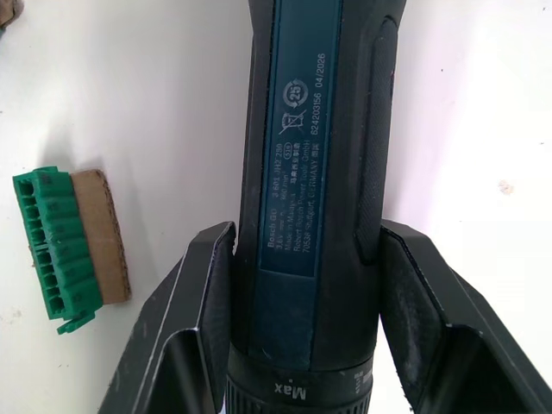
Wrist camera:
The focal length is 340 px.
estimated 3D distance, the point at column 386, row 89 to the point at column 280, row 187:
0.03 meters
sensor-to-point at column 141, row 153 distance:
0.12 meters
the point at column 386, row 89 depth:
0.08 meters
